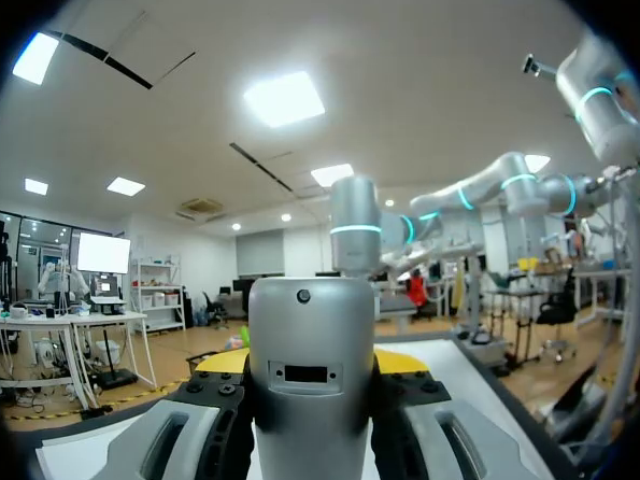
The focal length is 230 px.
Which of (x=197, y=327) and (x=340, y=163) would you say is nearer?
(x=340, y=163)

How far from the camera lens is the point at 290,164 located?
310.0 centimetres

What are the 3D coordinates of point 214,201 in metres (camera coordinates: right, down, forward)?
(-2.034, -0.762, 4.053)

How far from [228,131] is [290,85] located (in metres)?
0.995

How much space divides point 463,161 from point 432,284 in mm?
2652

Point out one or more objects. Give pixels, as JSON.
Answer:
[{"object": "probe", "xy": [311, 396]}]

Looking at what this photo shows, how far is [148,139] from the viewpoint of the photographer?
1915mm

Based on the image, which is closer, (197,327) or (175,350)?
(175,350)

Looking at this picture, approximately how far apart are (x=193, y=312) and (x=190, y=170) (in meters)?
3.564

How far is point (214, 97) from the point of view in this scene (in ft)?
5.448

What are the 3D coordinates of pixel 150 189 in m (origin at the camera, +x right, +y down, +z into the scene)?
(-2.904, -0.911, 3.059)

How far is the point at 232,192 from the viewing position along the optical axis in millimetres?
3761

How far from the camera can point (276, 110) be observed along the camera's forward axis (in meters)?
1.881

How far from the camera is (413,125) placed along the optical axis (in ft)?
7.474

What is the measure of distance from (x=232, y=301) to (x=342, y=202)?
603.5 cm

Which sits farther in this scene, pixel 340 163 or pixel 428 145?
pixel 340 163

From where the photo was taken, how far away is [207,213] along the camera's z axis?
14.988 feet

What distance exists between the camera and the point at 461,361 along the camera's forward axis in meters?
0.441
